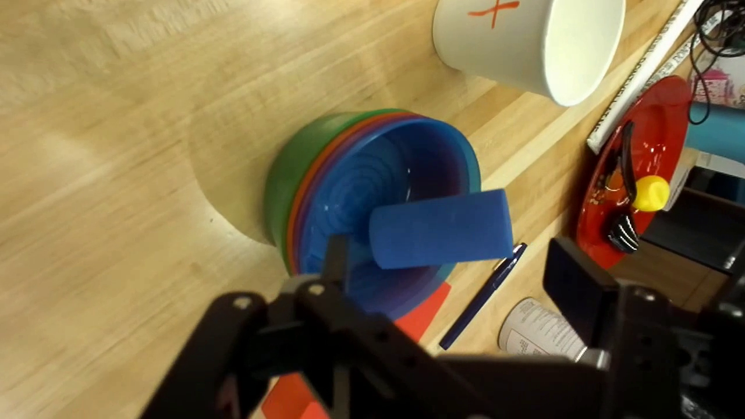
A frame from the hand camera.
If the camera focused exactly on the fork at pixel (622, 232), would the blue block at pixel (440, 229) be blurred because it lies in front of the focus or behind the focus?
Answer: in front of the focus
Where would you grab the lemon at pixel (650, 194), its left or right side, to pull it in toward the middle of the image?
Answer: left
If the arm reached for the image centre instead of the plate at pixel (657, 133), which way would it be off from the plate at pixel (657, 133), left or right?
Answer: left
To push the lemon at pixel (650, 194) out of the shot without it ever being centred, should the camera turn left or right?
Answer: left
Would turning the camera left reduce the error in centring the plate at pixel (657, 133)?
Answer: no
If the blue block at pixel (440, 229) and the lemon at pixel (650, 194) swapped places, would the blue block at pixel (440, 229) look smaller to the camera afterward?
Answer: yes
